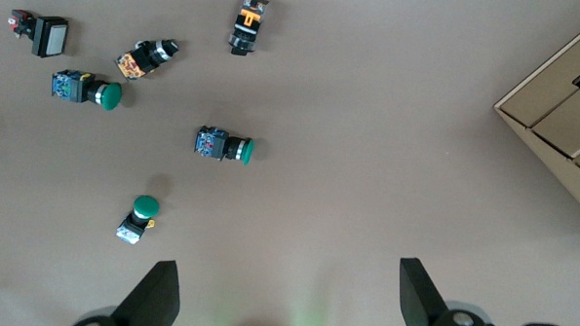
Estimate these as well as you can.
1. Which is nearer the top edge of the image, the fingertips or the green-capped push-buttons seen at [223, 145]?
The green-capped push-buttons seen at [223, 145] is nearer the top of the image than the fingertips.
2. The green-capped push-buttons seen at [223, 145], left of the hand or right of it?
Looks like left.
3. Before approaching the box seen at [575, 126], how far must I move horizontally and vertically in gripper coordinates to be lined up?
Move 291mm right and 33mm up.
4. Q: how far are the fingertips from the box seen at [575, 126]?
Distance is 377mm.
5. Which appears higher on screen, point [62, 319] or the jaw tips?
In the photo, the jaw tips appear higher than point [62, 319].
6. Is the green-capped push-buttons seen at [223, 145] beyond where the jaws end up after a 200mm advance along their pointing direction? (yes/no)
Yes.
